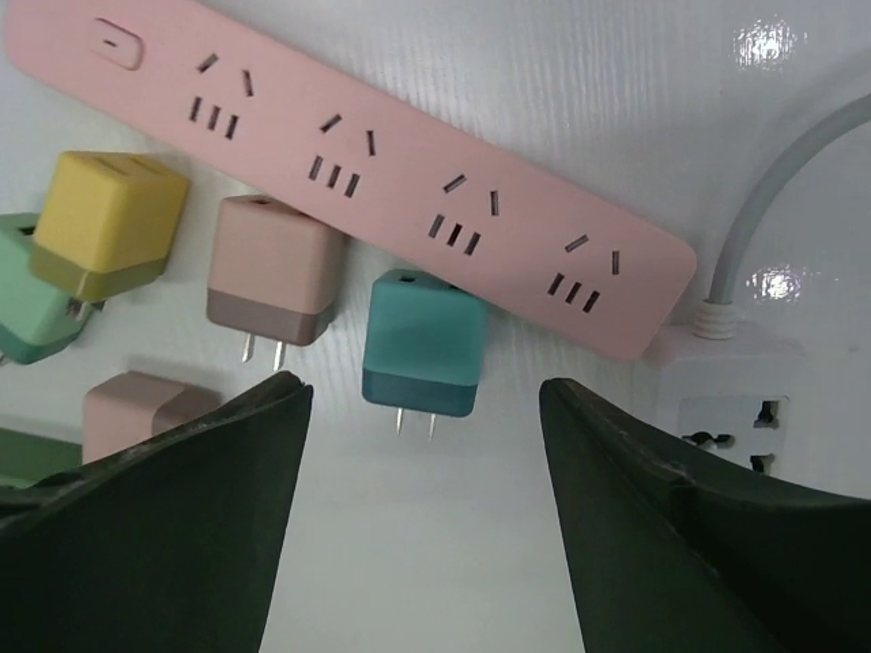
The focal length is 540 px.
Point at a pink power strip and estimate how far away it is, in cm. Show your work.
Location: (418, 189)
Opposite edges: (312, 215), (373, 90)
Apparent size = √((373 - 312)² + (215 - 90)²) = 139 px
Actual size ≈ 4.3 cm
Distance = focal length · actual size / apparent size = 540 · 4.3 / 139 = 16.7 cm
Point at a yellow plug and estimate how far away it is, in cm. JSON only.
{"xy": [113, 207], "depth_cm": 16.9}
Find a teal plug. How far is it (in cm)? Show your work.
Location: (428, 325)
Opposite edges: (366, 347), (482, 361)
Apparent size = √((482 - 366)² + (361 - 347)²) = 117 px
Actual size ≈ 4.0 cm
Distance = focal length · actual size / apparent size = 540 · 4.0 / 117 = 18.5 cm
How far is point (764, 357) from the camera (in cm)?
16.7
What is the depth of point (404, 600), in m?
0.25
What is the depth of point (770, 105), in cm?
17.2
